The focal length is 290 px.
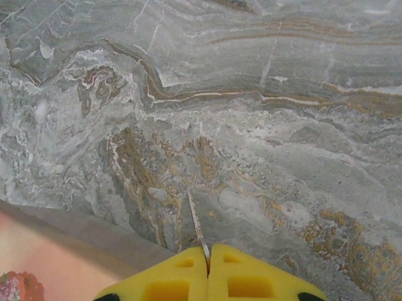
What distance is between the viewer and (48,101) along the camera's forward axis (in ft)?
0.910

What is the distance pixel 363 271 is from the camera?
0.478ft

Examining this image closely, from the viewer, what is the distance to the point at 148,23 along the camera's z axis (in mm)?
253

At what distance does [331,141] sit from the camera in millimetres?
169

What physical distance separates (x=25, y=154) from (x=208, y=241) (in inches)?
7.77

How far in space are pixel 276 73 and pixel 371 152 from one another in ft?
0.254

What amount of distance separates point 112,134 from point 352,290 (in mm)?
193

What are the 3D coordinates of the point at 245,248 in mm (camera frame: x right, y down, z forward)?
(26, 59, 171)

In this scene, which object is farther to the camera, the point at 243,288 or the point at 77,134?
the point at 77,134

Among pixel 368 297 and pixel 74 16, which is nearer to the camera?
pixel 368 297

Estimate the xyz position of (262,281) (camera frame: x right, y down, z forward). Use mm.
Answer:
(15, 32, 71)

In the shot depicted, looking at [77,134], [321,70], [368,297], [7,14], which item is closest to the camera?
[368,297]

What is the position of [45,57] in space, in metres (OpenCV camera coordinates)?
(-0.159, -0.096, 0.298)

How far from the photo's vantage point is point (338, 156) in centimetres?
16.5

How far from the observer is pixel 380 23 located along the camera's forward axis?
0.577ft

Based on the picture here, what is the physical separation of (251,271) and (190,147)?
137 mm

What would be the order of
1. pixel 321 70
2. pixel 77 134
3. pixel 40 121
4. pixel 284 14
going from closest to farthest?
pixel 321 70 → pixel 284 14 → pixel 77 134 → pixel 40 121

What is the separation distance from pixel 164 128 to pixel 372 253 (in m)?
0.153

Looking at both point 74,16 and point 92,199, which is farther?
point 74,16

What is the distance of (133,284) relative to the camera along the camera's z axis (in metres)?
0.069

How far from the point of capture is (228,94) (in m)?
0.204

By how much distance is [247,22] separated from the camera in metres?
0.214
